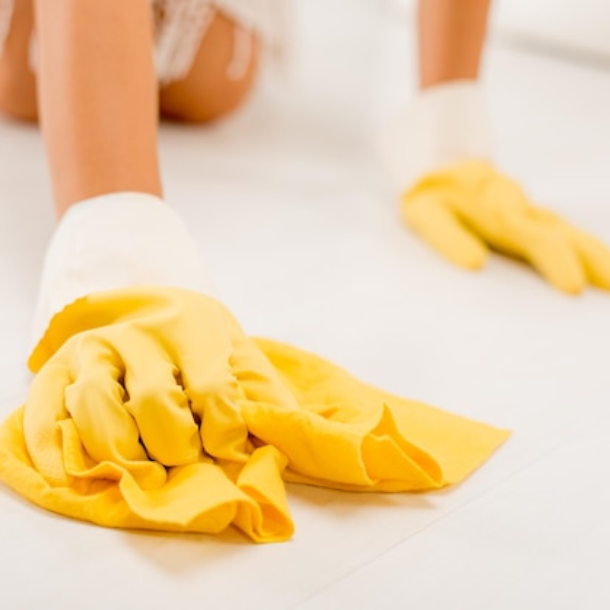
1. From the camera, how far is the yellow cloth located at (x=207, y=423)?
About 1.29 m
